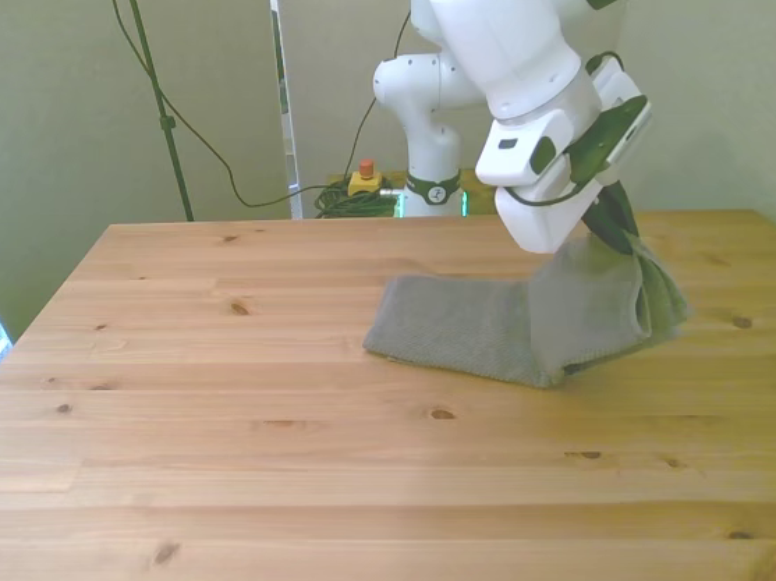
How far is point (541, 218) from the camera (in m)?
0.502
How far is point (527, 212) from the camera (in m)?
0.490
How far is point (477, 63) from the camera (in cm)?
46.3
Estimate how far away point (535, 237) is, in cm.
50.5
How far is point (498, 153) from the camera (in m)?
0.500
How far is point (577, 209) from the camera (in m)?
0.525
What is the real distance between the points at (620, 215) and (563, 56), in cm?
19.1
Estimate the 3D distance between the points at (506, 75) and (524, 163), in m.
0.074
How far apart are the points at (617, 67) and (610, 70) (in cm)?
0.7
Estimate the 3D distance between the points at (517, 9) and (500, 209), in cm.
17.2
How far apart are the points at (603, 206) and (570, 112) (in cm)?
12.7
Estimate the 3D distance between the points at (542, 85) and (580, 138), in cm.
7.0
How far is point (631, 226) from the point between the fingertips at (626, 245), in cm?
2.7
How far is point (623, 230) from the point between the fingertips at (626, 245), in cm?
3.1
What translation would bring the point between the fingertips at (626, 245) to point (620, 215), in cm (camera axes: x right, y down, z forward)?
-2.0, -3.1, -2.8
